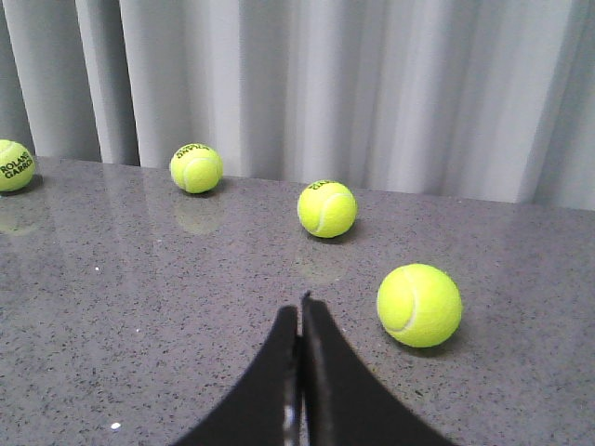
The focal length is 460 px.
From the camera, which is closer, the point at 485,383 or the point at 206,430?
the point at 206,430

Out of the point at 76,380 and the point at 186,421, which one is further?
the point at 76,380

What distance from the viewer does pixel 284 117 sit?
0.678m

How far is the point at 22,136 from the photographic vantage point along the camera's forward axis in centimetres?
75.8

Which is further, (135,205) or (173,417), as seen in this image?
(135,205)

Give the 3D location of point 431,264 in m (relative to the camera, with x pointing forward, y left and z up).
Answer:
(0.495, -0.148, -0.056)

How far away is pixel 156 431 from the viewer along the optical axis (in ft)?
0.997

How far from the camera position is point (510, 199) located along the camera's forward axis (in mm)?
648

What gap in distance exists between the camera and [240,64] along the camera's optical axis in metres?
0.607

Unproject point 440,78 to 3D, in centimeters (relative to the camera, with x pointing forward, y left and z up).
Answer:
(59.4, -18.8, 17.3)

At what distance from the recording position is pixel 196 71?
658 mm

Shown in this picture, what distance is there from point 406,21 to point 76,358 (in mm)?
522

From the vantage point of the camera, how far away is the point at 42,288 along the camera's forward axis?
43.3cm

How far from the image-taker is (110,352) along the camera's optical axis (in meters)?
0.364

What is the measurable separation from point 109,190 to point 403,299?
0.445m

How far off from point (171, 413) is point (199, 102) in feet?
1.554

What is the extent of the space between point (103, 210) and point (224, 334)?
0.282 meters
